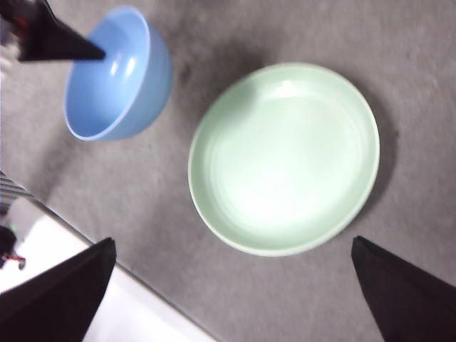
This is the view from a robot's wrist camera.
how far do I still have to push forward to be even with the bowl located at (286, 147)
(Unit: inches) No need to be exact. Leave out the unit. 9
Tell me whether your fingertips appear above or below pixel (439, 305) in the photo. above
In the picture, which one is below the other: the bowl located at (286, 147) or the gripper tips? the gripper tips
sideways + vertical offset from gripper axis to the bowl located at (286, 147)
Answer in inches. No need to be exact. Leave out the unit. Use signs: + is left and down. (-2, 1)
